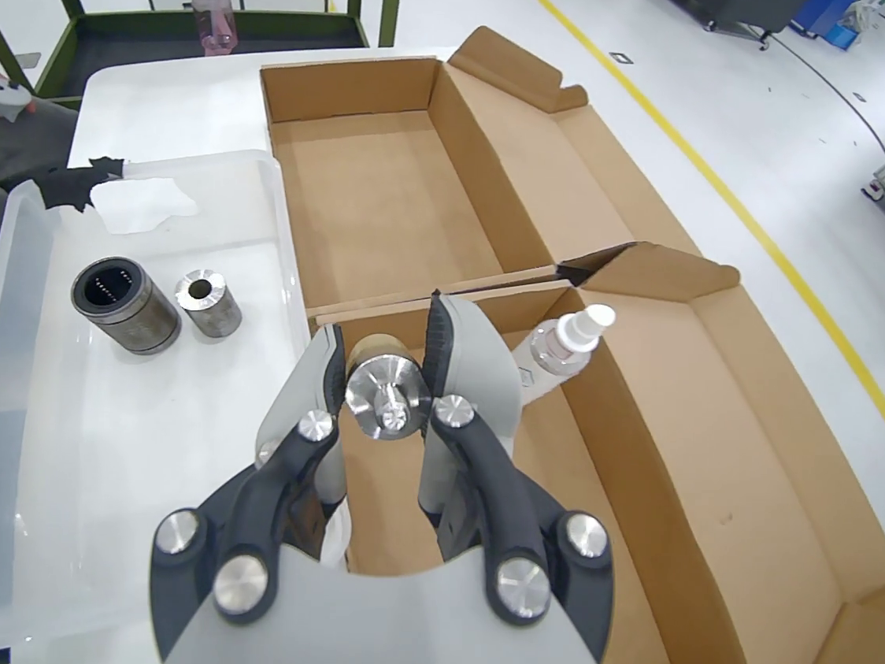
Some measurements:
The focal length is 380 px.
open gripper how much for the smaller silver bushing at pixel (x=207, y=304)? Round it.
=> Something like 3 centimeters.
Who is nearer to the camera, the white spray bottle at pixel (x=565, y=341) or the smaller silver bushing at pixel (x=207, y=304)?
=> Looks like the white spray bottle.
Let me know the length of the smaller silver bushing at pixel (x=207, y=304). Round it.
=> I make the smaller silver bushing at pixel (x=207, y=304) about 6 centimeters.
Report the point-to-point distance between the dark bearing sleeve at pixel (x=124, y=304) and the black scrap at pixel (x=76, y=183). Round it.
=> approx 11 centimeters
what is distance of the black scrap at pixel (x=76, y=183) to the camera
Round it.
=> Its depth is about 27 centimeters.
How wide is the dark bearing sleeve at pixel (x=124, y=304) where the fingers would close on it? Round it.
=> Around 5 centimeters, I'd say.
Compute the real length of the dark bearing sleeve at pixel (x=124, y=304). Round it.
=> Estimated 8 centimeters.
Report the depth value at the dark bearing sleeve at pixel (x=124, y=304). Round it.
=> Roughly 26 centimeters from the viewpoint.
